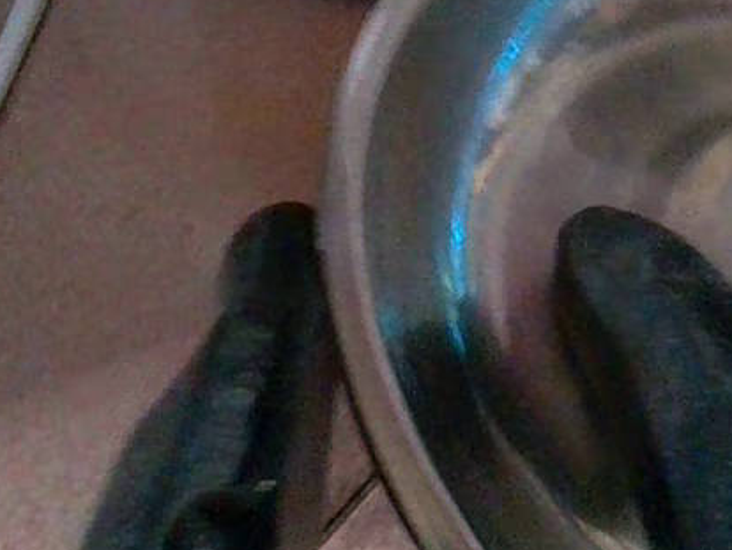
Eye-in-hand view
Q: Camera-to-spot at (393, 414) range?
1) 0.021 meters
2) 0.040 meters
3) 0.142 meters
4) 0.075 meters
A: 4
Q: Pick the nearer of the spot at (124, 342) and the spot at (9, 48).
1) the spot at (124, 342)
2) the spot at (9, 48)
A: 1
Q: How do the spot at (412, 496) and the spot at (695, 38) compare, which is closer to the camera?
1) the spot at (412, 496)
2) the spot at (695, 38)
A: 1
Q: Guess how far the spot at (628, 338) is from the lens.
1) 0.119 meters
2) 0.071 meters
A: 2
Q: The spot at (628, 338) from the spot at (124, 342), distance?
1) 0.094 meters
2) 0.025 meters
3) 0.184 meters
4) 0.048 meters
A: 1
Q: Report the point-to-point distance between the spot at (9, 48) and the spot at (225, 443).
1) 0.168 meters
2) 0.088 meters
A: 1
